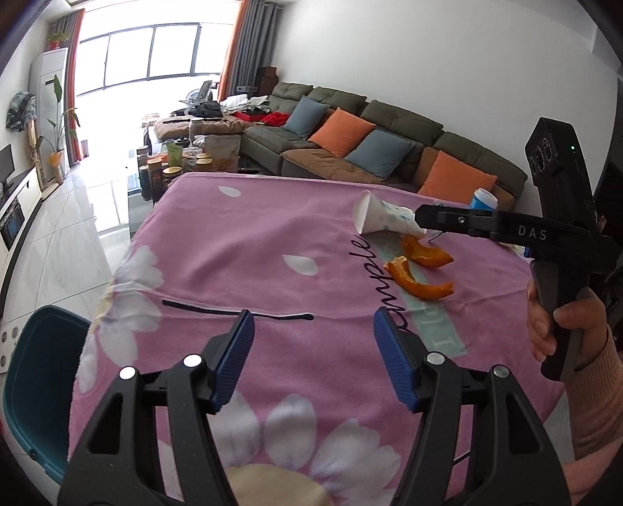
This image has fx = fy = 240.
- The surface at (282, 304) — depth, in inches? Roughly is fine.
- 7 inches
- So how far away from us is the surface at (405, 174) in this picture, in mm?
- 1461 millimeters
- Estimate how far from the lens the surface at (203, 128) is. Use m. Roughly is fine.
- 1.39 meters
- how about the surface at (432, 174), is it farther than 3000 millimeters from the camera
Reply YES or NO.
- NO
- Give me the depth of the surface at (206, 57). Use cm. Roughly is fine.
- 300 centimeters
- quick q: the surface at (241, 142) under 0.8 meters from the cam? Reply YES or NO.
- NO
